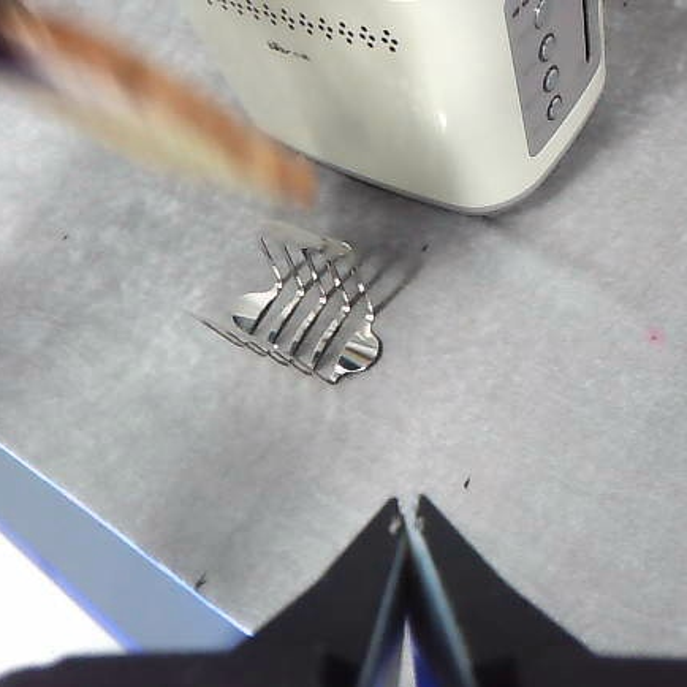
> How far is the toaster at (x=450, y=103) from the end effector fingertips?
It measures 30cm.
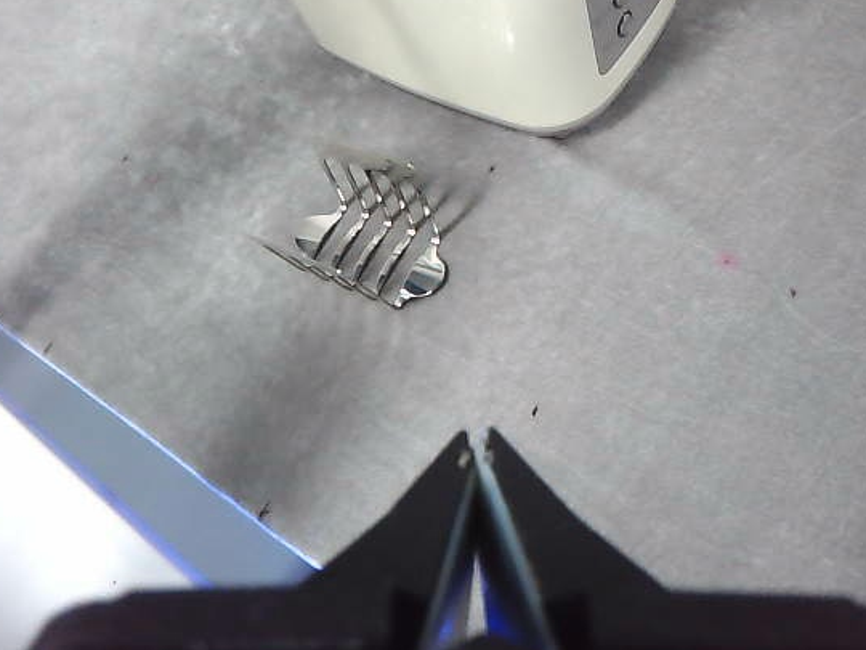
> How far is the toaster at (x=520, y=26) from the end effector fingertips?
It measures 30cm.
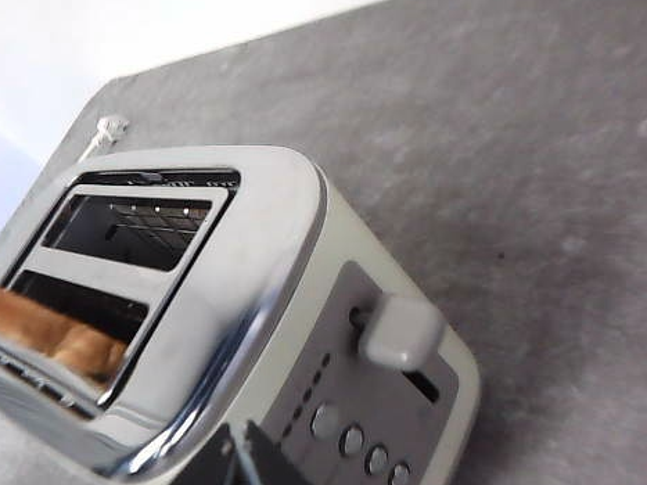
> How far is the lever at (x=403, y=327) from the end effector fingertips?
It measures 12cm.
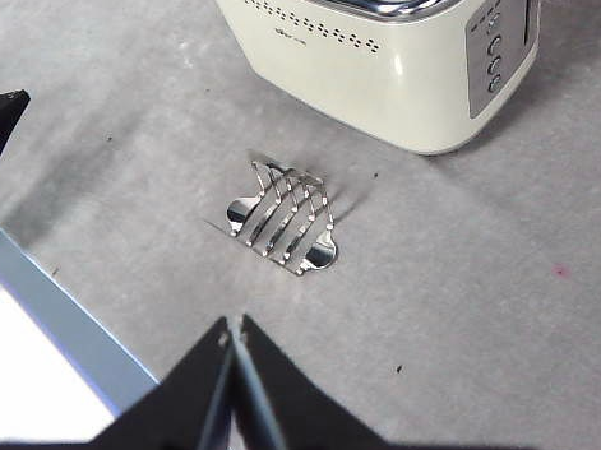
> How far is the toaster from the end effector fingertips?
It measures 28cm.
